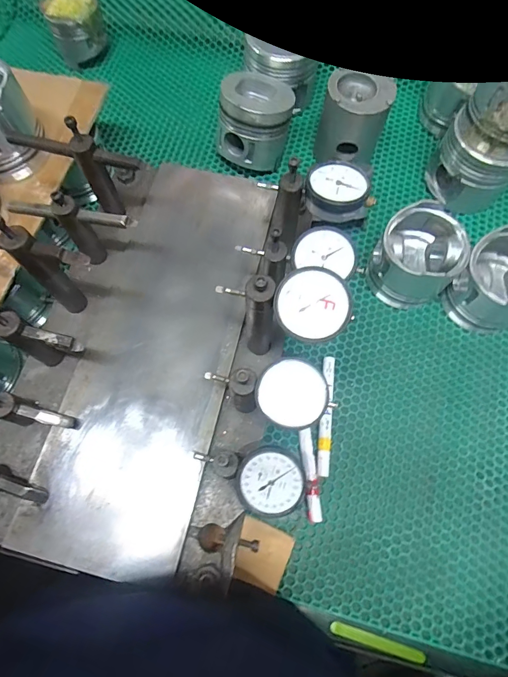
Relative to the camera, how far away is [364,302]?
55.2cm

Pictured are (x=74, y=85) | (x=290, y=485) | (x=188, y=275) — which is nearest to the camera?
(x=290, y=485)

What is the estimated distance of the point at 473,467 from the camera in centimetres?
47.5

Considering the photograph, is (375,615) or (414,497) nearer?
(375,615)

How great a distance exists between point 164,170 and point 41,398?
0.964 feet

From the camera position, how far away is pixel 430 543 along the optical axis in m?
0.447

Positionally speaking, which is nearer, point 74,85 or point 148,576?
point 148,576

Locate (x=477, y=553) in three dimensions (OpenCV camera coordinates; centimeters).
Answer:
(25.2, 24.4, 44.2)

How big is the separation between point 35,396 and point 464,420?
0.499 meters

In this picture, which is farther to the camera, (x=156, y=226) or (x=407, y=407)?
(x=407, y=407)

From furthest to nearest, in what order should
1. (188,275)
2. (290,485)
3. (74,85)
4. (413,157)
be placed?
(413,157), (74,85), (188,275), (290,485)

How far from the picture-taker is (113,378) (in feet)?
1.270

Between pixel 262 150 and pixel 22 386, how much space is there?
0.455 m

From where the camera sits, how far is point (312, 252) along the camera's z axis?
340 millimetres

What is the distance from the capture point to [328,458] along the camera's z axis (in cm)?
46.7

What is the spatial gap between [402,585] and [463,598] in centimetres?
6.6

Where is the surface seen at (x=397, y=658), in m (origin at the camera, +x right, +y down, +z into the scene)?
(0.151, 0.338, 0.409)

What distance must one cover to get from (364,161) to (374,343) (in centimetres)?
28.5

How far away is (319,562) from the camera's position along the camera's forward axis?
0.439 meters

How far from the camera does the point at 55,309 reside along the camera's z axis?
16.72 inches

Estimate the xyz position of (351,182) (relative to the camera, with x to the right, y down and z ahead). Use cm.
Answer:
(8.6, -13.7, 34.7)

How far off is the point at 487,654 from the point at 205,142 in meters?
0.781

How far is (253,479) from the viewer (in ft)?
1.041
